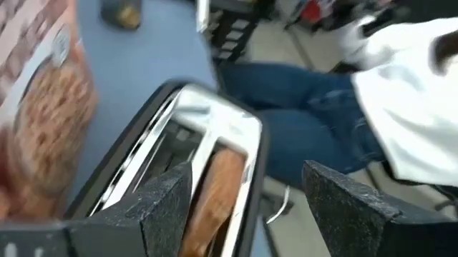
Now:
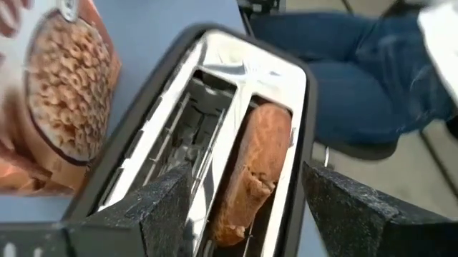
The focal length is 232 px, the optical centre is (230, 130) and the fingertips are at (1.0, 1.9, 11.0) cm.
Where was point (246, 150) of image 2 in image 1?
[209, 184]
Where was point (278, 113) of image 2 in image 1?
[236, 158]
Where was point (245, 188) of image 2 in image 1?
[208, 217]
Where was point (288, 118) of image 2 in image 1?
[244, 163]
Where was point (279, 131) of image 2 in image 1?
[235, 171]
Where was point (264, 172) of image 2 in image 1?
[223, 201]
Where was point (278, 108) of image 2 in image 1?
[236, 154]
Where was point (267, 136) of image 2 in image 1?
[226, 174]
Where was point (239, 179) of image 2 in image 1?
[203, 207]
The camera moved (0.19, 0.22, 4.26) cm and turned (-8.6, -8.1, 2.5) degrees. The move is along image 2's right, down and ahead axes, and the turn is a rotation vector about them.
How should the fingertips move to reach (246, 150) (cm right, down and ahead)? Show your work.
Match in image 1: (209, 184)
Lens distortion: small
Corrected for the turn = (209, 184) rotated by (8.6, 8.1, -2.5) degrees = (244, 148)
Shift in x = 244 - 246 = -2 px, too small to triangulate
Depth by eye: about 14.1 cm
Right of the camera = (x - centre x) * depth / focal length = (246 - 230) * 14.1 / 232 = 1.0 cm
Down from the camera = (y - centre y) * depth / focal length = (150 - 130) * 14.1 / 232 = 1.2 cm
Offset = (right, down, depth) - fingertips = (1.0, 1.2, 14.1) - (1.0, 1.9, 11.0) = (0.0, -0.7, 3.1) cm
Would closing now pinch that exact spot? no
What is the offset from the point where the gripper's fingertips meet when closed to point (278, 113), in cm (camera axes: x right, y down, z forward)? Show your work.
Match in image 1: (236, 158)
Lens distortion: small
Corrected for the turn = (236, 158) rotated by (8.6, 8.1, -2.5) degrees = (270, 122)
Shift in y = 122 - 113 = 9 px, too small to triangulate
Depth by eye: about 15.4 cm
Right of the camera = (x - centre x) * depth / focal length = (278 - 230) * 15.4 / 232 = 3.2 cm
Down from the camera = (y - centre y) * depth / focal length = (113 - 130) * 15.4 / 232 = -1.1 cm
Offset = (right, down, depth) - fingertips = (3.2, -1.1, 15.4) - (1.0, 1.9, 11.0) = (2.2, -3.0, 4.4) cm
Would closing now pinch that exact spot? no
